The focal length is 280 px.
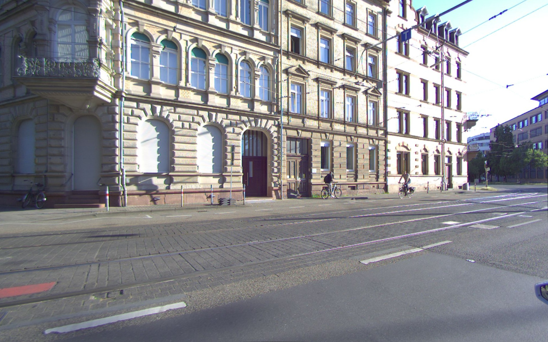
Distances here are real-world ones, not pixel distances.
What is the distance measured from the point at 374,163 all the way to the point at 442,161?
442 inches

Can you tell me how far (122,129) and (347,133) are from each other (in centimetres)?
1515

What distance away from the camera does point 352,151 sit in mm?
22084

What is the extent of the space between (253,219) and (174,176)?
6517 millimetres

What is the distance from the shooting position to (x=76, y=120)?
1300 centimetres

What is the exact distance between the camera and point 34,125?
1301 centimetres

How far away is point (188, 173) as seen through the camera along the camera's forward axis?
48.2 ft

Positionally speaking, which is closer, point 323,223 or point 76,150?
point 323,223

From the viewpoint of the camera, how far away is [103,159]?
498 inches

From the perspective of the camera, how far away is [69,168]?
12.9 m

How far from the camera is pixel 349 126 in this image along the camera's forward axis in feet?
71.0

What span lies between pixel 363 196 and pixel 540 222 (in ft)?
36.9

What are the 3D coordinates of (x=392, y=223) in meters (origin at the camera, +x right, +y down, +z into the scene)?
(3.66, 1.56, 8.67)

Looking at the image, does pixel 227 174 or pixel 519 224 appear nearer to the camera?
pixel 519 224

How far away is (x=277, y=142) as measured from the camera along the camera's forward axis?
17.8 metres

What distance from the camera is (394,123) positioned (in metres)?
24.6

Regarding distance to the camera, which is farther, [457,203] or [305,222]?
[457,203]

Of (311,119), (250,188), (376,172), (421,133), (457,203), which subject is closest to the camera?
(457,203)

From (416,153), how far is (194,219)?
23930 millimetres

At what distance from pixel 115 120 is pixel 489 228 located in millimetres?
14507

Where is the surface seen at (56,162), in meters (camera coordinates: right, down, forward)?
(-9.59, -0.35, 12.48)

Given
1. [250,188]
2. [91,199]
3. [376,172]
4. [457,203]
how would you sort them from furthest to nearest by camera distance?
[376,172]
[250,188]
[457,203]
[91,199]

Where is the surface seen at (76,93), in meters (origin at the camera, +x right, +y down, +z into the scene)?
(-8.11, -3.04, 11.63)
